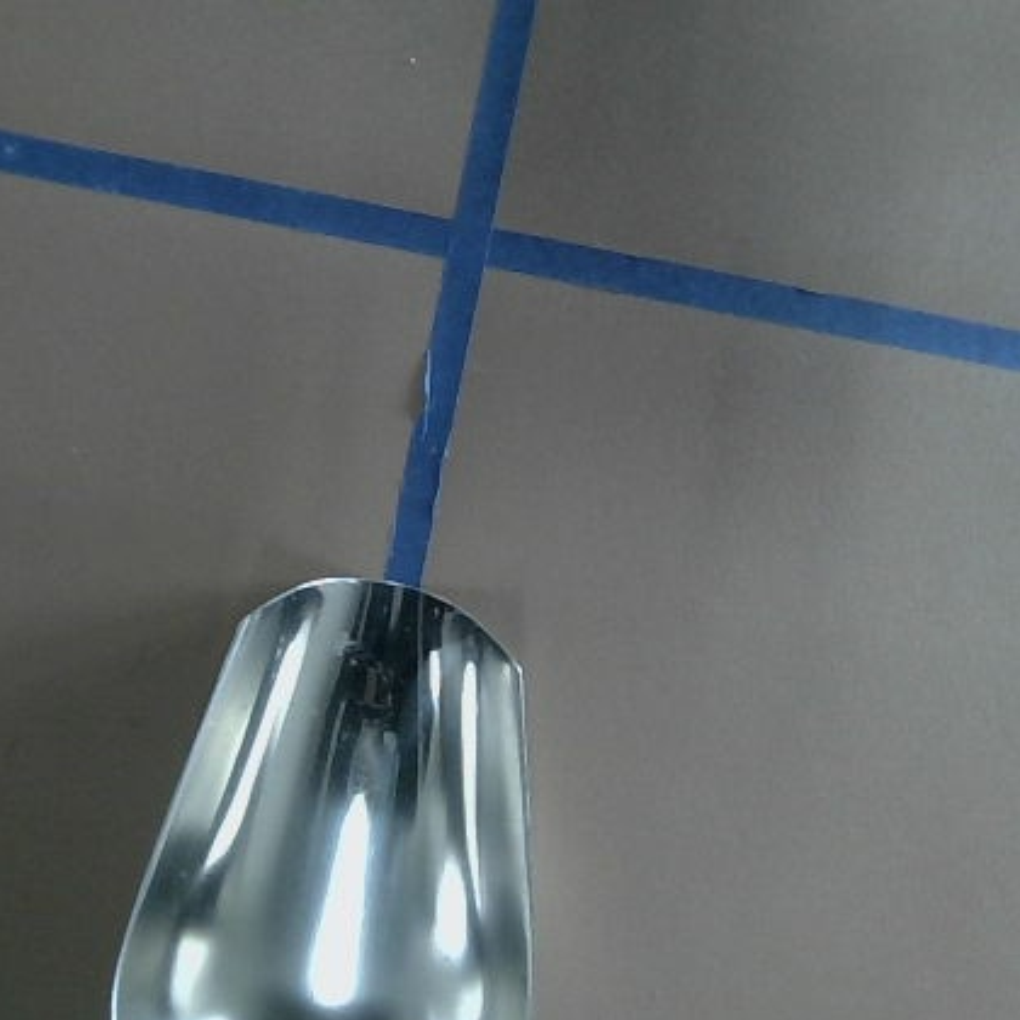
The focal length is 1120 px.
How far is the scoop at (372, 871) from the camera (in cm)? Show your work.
Real size ≈ 9.3 cm
Endpoints: (146, 871), (525, 871)
Size in the image = 525 - 146 = 379 px
Depth = focal length · real size / size in the image = 1120 · 9.3 / 379 = 27.5 cm
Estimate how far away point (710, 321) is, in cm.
29.3
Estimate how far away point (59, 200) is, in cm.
28.7
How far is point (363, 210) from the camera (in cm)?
28.9
